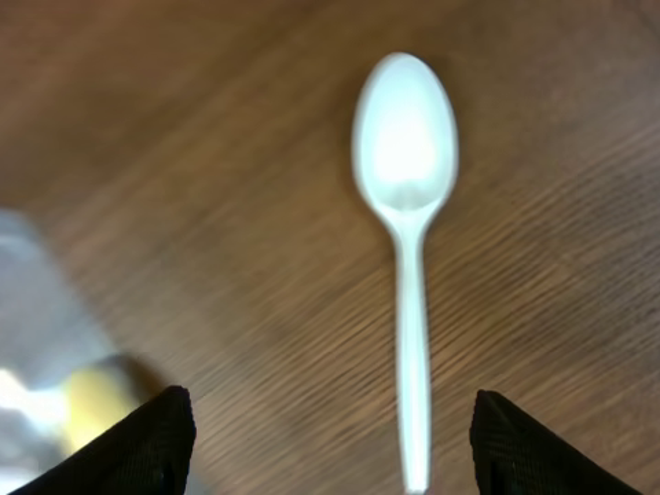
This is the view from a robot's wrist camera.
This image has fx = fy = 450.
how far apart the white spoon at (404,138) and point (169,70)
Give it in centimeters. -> 10.6 centimeters
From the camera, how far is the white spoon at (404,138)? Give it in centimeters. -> 17.2 centimeters
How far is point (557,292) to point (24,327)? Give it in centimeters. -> 23.0 centimeters
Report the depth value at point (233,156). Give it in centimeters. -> 18.8 centimeters
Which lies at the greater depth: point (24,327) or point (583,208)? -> Point (24,327)
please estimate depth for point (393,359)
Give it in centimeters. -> 17.8 centimeters
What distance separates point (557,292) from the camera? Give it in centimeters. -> 16.9 centimeters
